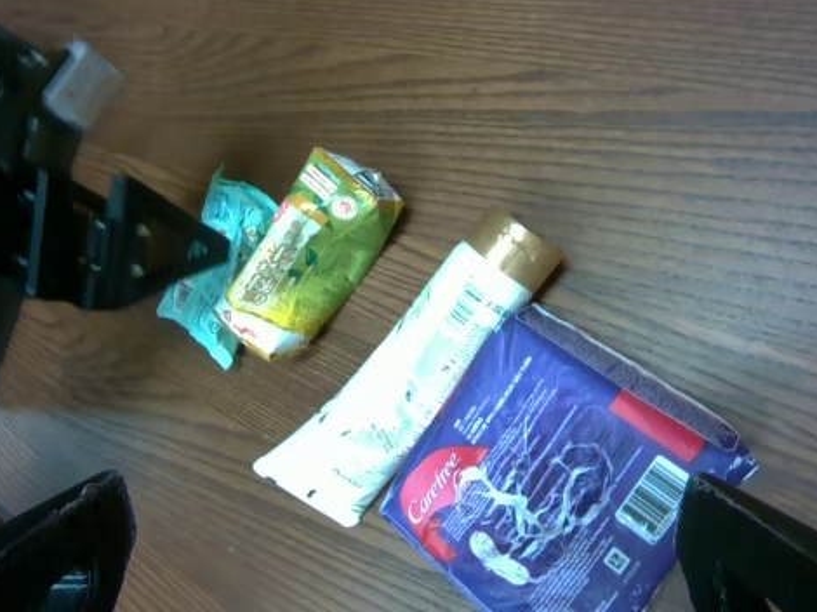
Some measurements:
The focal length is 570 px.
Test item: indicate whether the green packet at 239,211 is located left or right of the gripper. For the green packet at 239,211, it's left.
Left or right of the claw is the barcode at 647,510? I'm going with right.
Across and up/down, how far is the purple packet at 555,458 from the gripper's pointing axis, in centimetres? Move 6.7 centimetres right and 9.6 centimetres down.
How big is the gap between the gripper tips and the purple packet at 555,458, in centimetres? approx 17.0 centimetres
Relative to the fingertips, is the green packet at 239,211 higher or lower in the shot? In the shot, the green packet at 239,211 appears higher than the fingertips.
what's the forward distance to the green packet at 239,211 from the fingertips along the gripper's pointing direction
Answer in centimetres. About 31.2 centimetres along the axis.
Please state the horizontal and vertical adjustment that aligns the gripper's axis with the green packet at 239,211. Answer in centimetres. The gripper should go 11.6 centimetres left and 3.9 centimetres down.
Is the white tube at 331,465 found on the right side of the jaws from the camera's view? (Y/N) N.
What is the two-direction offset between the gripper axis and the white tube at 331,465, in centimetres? To line the gripper up with the white tube at 331,465 in its own frame, it should move 4.1 centimetres left and 14.7 centimetres down.
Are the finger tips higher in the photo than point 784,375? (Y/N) N.
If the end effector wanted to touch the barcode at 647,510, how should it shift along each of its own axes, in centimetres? The TCP reaches the barcode at 647,510 after a tool-frame translation of 10.0 centimetres right, 10.5 centimetres down and 10.2 centimetres forward.
